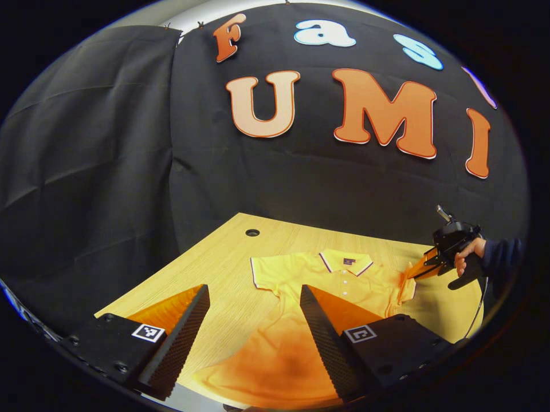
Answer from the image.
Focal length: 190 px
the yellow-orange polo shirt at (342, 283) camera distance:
442 mm
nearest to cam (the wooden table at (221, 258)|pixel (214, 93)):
the wooden table at (221, 258)
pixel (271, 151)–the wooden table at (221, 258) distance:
483 mm
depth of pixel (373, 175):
577 mm
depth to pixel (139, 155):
611 mm
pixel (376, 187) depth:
592 mm
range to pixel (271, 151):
692 mm
